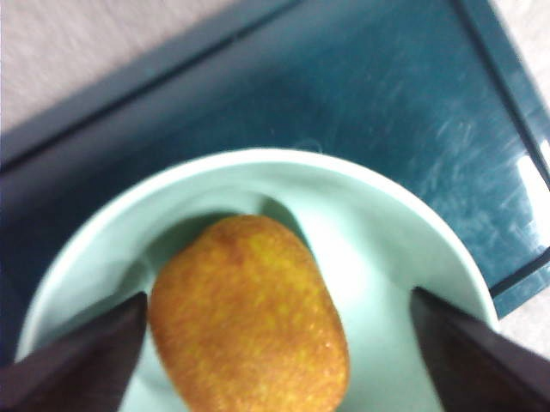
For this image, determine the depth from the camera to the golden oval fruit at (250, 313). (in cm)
Roughly 11.1cm.

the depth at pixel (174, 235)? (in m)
About 0.137m from the camera.

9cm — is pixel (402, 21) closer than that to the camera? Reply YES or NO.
NO

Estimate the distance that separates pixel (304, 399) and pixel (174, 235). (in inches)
Looks like 2.7in.

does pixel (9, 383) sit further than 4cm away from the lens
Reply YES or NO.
YES

